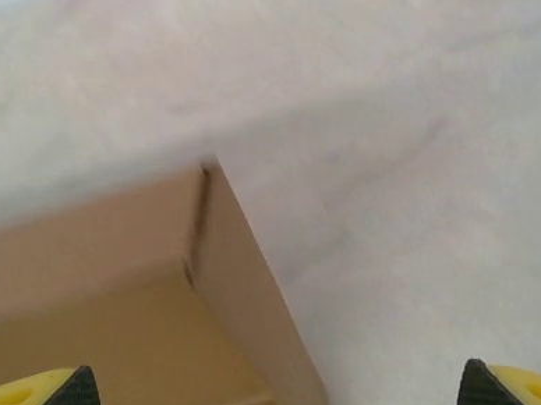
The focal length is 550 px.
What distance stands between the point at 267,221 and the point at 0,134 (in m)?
0.25

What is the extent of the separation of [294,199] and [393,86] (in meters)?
0.10

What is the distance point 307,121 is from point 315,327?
139 millimetres

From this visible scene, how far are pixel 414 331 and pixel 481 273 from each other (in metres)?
0.05

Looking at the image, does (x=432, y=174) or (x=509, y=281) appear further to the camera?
(x=432, y=174)

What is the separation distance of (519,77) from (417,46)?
2.76 inches

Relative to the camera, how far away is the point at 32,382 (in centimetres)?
8.4

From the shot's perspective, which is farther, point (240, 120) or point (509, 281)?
point (240, 120)

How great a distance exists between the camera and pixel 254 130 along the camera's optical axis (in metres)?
0.38

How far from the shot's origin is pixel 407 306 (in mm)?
295

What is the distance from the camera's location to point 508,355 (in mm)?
271

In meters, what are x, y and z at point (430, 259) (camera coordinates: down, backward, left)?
(0.031, -0.304, -0.088)

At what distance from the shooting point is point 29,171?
0.41 m

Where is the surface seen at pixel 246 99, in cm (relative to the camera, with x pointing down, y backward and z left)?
(-7.4, -39.1, 1.7)

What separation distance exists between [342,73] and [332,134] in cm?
5.1

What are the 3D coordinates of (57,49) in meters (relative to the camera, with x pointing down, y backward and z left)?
(-0.134, -0.471, 0.185)

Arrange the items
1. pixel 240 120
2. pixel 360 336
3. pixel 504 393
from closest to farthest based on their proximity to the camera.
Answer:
pixel 504 393 < pixel 360 336 < pixel 240 120

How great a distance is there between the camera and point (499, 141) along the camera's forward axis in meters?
0.33

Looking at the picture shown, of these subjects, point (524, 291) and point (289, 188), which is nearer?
point (524, 291)

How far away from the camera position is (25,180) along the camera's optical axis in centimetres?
40.9

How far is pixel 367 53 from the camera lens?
38.2 cm

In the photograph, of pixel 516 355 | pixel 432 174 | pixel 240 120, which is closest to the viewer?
pixel 516 355

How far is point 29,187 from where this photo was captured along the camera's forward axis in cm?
40.5
